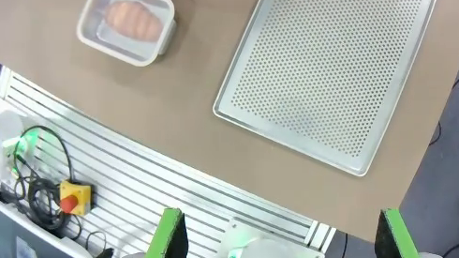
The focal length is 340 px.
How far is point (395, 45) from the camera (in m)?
0.600
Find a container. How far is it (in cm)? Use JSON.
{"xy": [95, 31], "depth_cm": 60.1}
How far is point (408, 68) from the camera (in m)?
0.595
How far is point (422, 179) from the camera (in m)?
1.493
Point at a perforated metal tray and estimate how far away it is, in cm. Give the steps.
Location: (319, 68)
Endpoints: (252, 15), (405, 81)
Apparent span = √((405 − 252)² + (81 − 15)²) = 167 px
Physical span ≈ 30.8 cm
Depth = focal length × physical span ÷ apparent span = 340 × 30.8 ÷ 167 = 62.7 cm
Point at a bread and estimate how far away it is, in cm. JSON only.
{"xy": [130, 19], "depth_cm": 57.4}
